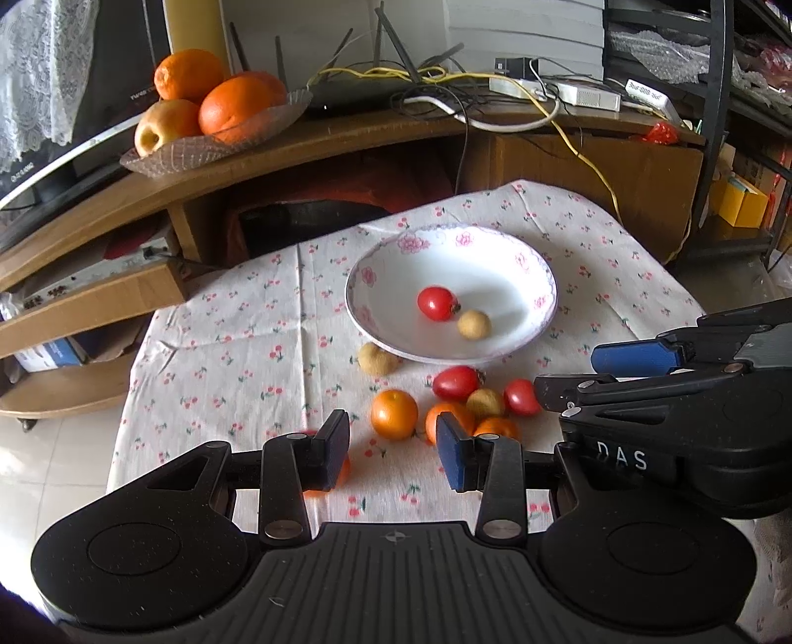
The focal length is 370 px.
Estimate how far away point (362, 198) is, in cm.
45.0
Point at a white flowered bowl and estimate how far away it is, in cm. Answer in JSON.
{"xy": [375, 257], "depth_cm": 35.6}
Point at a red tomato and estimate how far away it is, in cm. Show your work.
Location: (436, 303)
Endpoints: (423, 289), (451, 317)
Span in pixels = √((451 − 423)² + (317 − 289)²) = 40 px
Actual span ≈ 3.3 cm
Distance from the camera = focal length × actual span / span in pixels = 370 × 3.3 / 40 = 30.5 cm
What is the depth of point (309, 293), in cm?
37.6
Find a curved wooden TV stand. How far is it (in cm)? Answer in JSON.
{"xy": [346, 134], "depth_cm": 35.5}
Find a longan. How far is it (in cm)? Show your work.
Location: (473, 324)
Endpoints: (456, 325), (491, 325)
Span in pixels = 491 − 456 = 35 px
Actual span ≈ 2.8 cm
Distance from the camera = focal length × actual span / span in pixels = 370 × 2.8 / 35 = 29.6 cm
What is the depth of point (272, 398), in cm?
28.6
